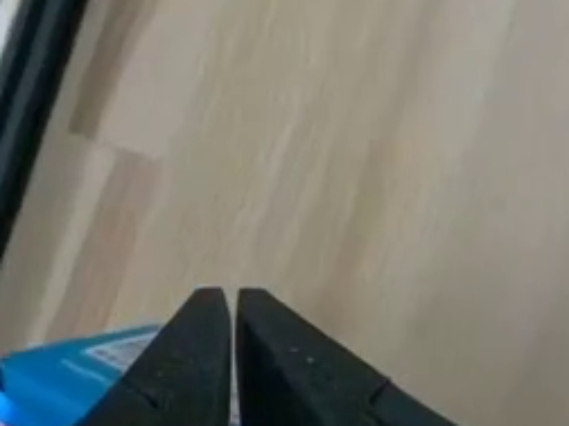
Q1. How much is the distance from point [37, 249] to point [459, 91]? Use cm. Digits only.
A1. 16.8

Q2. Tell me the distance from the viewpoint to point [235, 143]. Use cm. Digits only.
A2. 22.5

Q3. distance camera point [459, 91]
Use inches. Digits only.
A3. 8.5

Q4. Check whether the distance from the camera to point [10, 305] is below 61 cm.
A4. Yes

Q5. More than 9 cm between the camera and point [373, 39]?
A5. Yes

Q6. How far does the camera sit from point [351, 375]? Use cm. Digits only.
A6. 7.9

